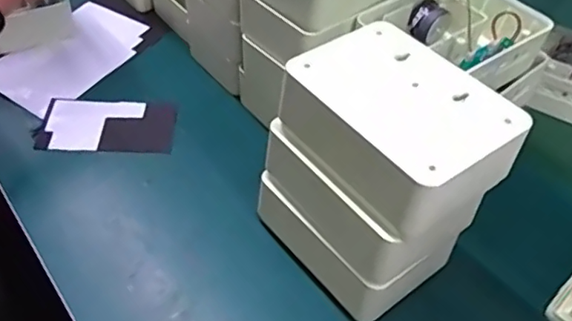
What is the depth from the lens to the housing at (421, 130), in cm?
39.4
